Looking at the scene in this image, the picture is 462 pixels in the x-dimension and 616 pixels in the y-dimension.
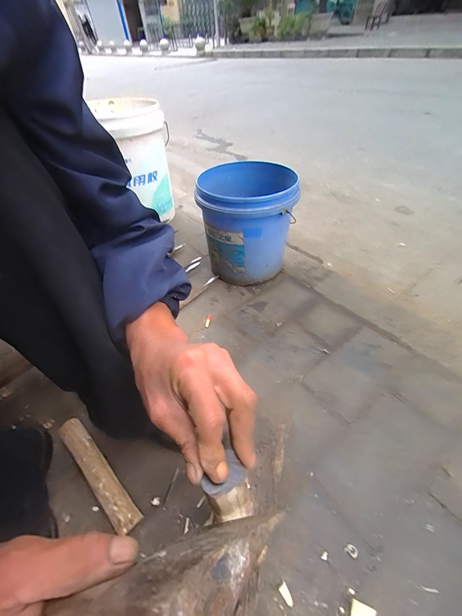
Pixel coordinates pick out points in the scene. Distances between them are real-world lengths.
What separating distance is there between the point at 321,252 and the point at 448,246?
0.529 meters

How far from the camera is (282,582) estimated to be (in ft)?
1.156

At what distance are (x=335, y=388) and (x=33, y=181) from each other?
561 millimetres

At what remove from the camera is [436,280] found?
970mm

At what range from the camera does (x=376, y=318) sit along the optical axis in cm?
65.9

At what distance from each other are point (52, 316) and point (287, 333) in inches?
19.75

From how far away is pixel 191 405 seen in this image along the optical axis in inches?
7.67

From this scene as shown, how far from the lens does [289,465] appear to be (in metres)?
0.449

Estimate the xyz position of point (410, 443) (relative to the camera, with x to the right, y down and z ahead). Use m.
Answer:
(0.316, 0.239, 0.459)

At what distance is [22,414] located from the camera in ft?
1.767

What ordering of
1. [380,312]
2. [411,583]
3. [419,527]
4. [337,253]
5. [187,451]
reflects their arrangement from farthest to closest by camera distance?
[337,253] > [380,312] > [419,527] > [411,583] > [187,451]

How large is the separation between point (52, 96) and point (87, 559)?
0.307m

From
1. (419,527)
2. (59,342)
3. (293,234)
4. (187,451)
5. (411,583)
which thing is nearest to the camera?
(187,451)

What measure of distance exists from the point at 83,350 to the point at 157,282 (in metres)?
0.105

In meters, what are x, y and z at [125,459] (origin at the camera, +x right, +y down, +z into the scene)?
(-0.189, 0.273, 0.467)

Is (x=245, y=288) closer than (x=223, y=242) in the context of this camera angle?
No

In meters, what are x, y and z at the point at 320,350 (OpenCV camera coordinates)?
(0.207, 0.099, 0.600)

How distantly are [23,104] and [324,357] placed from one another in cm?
59.8

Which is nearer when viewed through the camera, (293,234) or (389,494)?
(389,494)

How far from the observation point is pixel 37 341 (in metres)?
0.267

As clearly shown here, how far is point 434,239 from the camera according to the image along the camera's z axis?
118.8 centimetres

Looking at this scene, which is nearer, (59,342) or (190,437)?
(190,437)

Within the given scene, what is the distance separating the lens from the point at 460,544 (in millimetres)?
369
